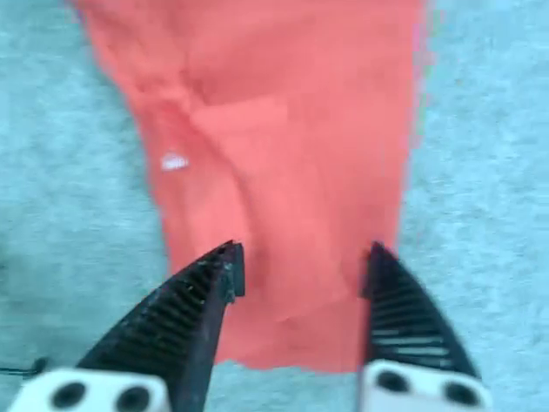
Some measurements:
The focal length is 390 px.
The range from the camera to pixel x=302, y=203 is 0.200m.
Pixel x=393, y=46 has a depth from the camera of 0.175m.
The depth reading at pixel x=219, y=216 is 0.198m.
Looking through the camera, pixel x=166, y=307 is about 0.099m away.
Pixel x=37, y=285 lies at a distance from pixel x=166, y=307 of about 0.149m.
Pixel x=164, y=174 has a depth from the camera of 0.184m.
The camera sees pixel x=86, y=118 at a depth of 0.173m.
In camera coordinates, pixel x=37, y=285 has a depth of 0.209m.
